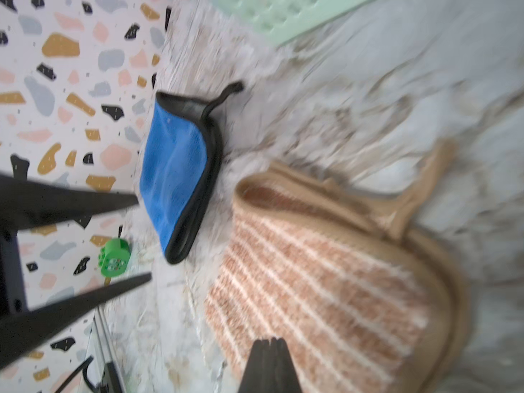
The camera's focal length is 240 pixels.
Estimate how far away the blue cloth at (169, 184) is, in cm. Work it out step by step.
Real size ≈ 13.2 cm
Edges: (159, 236), (183, 119)
Size in the image = √((183 − 159)² + (236 − 119)²) = 119 px
Depth = focal length × real size / size in the image = 240 × 13.2 / 119 = 26.6 cm
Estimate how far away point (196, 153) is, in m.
0.258
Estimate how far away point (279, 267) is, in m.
0.170
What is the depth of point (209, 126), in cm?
26.6
